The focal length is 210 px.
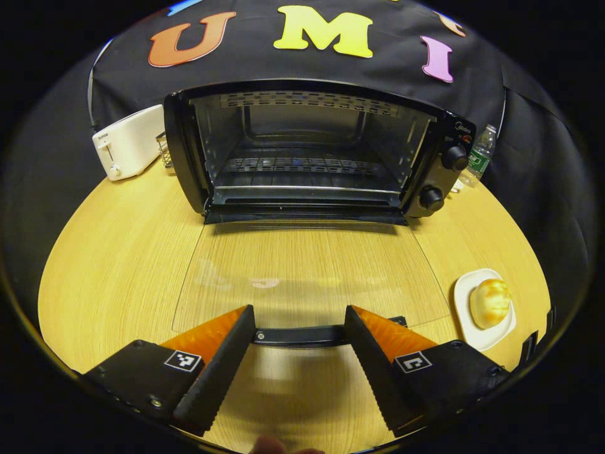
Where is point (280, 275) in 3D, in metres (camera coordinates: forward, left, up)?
(0.202, 0.023, -0.056)

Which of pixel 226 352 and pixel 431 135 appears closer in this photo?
pixel 226 352

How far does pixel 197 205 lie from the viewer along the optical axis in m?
0.221

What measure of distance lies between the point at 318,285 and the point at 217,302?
10.4 cm

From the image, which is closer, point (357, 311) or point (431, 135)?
point (357, 311)

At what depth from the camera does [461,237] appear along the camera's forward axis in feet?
0.817

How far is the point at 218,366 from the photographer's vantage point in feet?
0.225

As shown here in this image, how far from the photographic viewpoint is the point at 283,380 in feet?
0.405

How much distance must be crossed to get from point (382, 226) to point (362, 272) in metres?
0.089

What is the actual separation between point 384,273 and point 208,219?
0.218 metres

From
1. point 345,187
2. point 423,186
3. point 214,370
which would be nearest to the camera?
point 214,370

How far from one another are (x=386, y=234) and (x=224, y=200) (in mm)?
211

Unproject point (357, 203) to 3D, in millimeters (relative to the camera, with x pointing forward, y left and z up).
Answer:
(235, -66, 33)

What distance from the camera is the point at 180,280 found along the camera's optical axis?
0.607 ft

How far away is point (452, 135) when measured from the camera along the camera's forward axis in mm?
142

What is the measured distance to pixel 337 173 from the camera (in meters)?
0.278

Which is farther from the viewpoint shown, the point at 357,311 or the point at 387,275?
the point at 387,275

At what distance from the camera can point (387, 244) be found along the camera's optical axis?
23.6 cm

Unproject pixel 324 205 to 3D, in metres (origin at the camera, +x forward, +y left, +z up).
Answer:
(0.236, -0.026, 0.029)

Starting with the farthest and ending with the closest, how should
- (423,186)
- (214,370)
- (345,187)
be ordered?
1. (345,187)
2. (423,186)
3. (214,370)

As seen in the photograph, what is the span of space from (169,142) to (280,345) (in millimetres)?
232

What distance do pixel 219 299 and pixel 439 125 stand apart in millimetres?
296

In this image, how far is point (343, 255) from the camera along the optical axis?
0.731 feet
